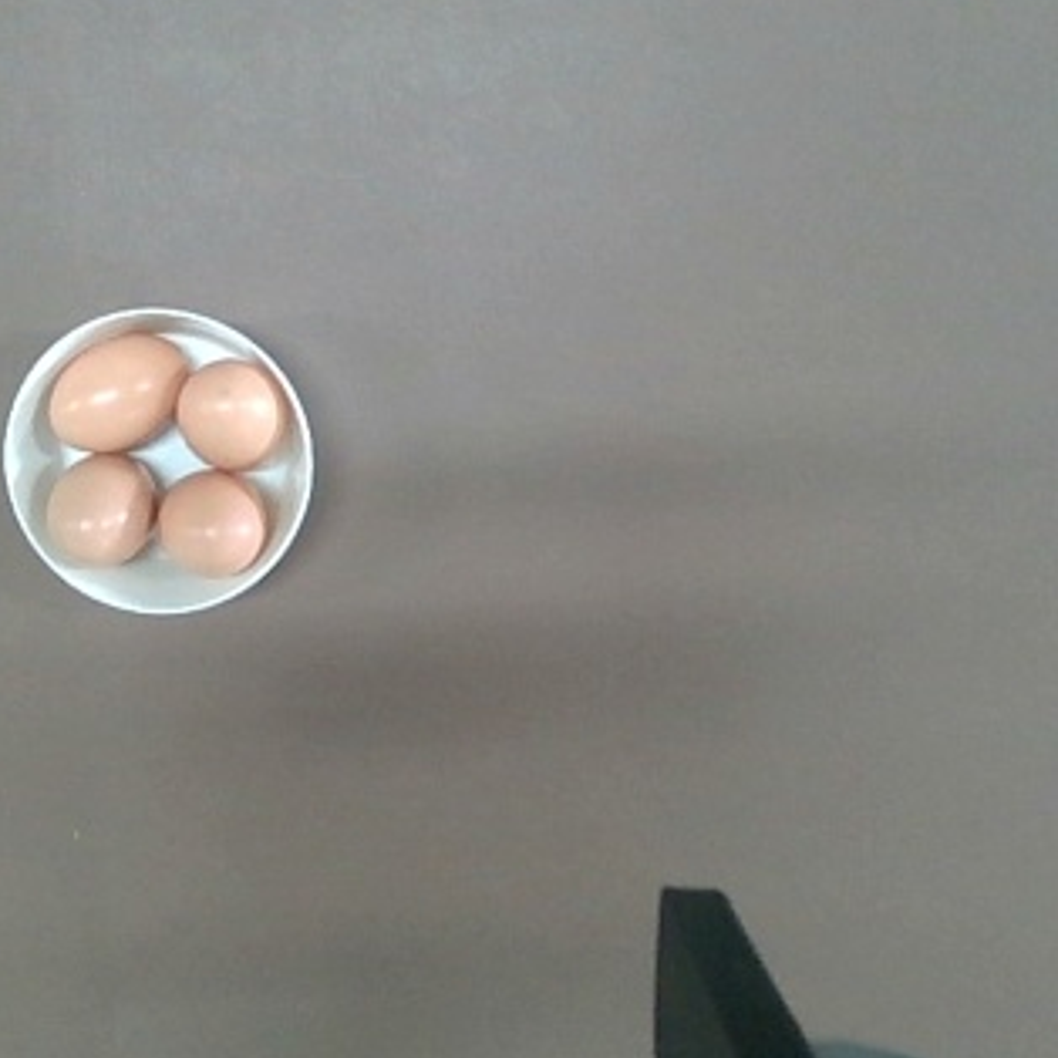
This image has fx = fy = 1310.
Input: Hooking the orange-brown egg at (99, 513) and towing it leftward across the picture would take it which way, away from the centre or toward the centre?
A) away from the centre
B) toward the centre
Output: A) away from the centre
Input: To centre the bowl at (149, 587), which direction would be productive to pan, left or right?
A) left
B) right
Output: A) left
